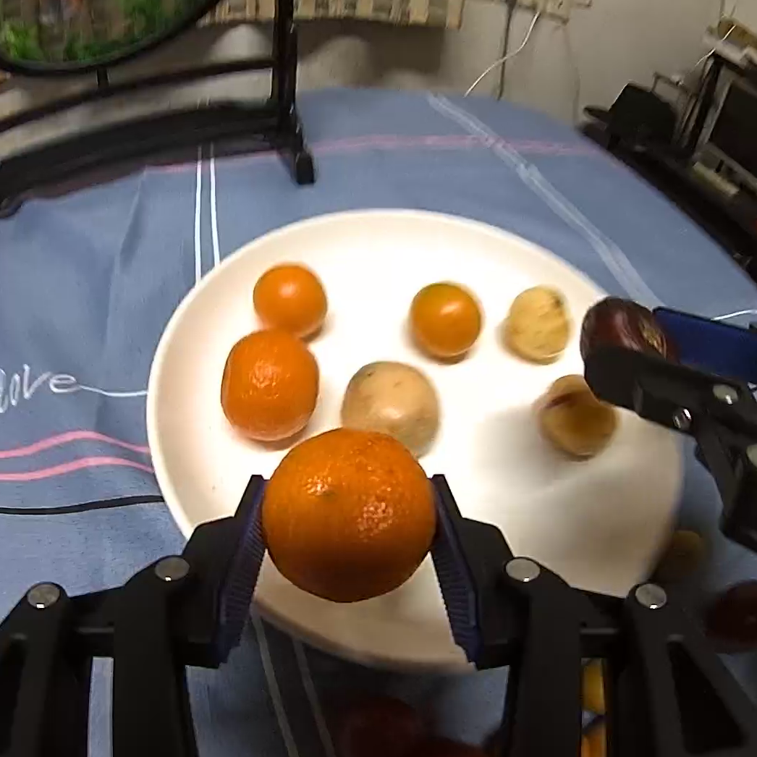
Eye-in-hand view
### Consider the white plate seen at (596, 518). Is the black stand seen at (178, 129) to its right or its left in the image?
left

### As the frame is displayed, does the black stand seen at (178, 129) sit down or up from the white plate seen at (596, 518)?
up

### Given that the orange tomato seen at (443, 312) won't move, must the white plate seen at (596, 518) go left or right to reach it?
left

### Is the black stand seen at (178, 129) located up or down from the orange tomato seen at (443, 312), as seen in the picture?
up

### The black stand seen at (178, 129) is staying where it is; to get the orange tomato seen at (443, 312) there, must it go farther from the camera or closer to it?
farther

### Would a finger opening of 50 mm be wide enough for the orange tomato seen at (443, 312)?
Yes.

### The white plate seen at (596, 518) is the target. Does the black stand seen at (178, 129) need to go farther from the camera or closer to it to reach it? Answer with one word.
closer

